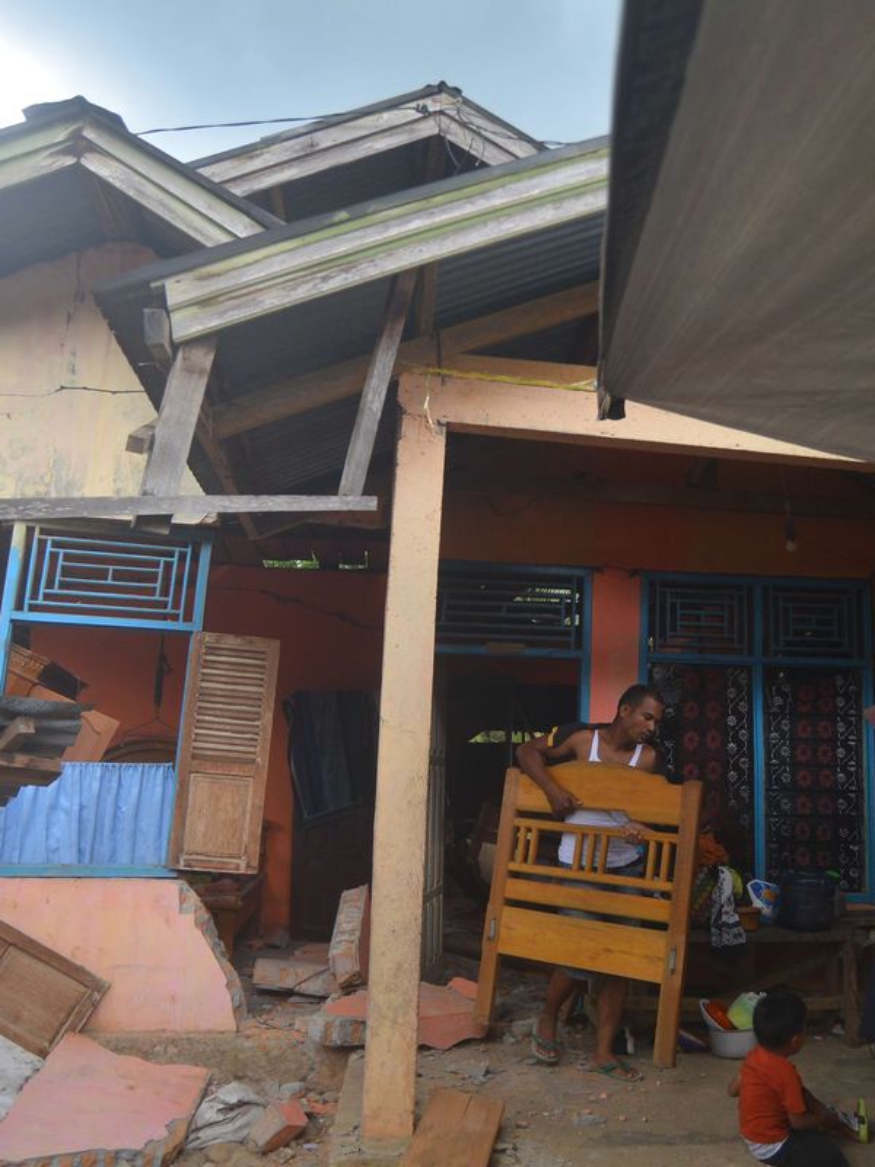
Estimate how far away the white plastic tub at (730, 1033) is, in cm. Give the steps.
Edges: (726, 1003), (726, 1059)
True size ≈ 27.3 cm
Size in the image = 1059 − 1003 = 56 px
Focal length ≈ 1010 px
Distance = focal length × true size ÷ size in the image = 1010 × 27.3 ÷ 56 = 492.4 cm
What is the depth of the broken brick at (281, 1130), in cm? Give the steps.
Edges: (245, 1142), (306, 1111)
True size ≈ 30.3 cm
Size in the image = √((306 − 245)² + (1142 − 1111)²) = 68 px
Distance = focal length × true size ÷ size in the image = 1010 × 30.3 ÷ 68 = 450.0 cm
